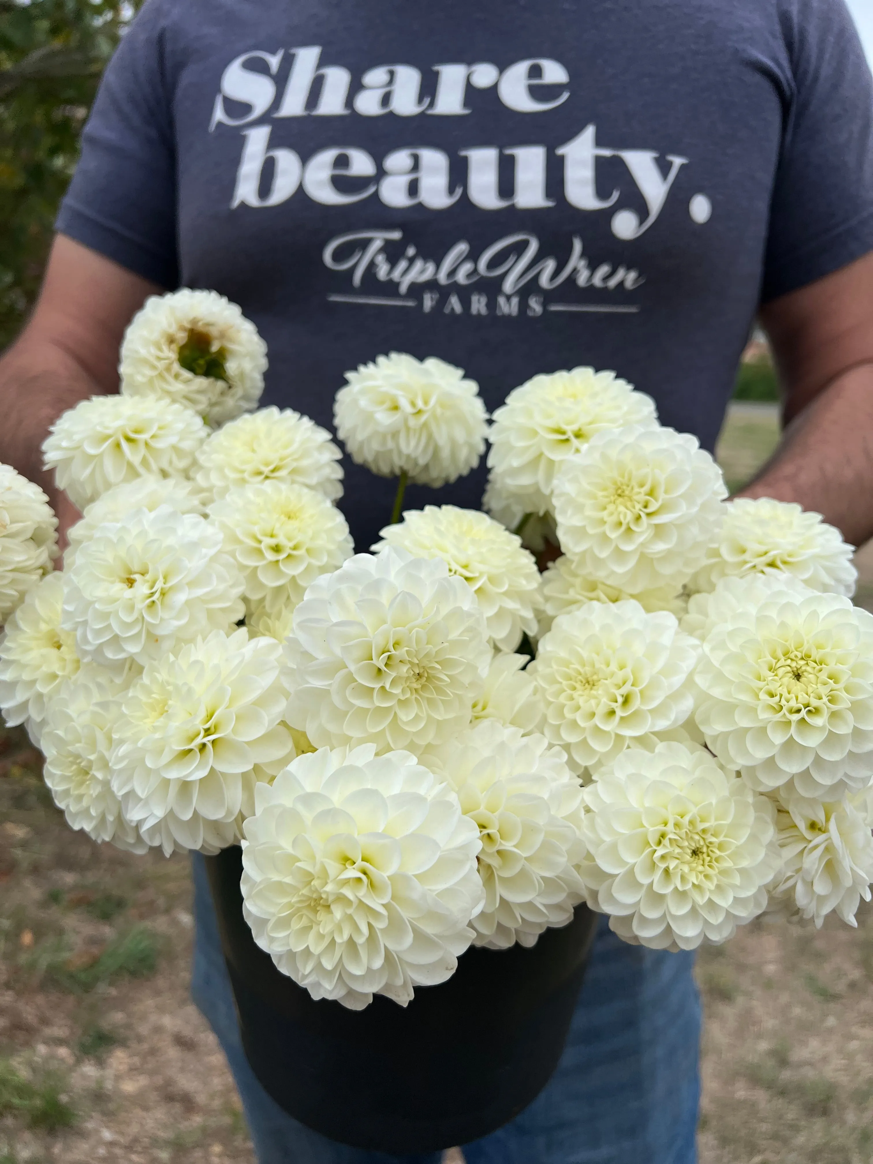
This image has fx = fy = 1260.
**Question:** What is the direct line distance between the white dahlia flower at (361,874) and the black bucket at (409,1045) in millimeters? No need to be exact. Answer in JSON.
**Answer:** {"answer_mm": 255}

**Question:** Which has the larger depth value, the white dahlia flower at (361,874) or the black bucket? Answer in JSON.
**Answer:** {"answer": "black bucket"}

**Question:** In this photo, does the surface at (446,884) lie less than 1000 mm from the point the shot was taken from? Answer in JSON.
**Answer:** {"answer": true}

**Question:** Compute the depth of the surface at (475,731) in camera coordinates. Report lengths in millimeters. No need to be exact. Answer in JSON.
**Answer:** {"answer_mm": 782}

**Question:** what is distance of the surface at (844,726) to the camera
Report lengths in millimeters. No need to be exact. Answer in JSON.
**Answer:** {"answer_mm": 731}

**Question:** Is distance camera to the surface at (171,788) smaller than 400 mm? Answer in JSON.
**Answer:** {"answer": false}

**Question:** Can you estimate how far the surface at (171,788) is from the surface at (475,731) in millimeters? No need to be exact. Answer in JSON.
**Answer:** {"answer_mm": 189}

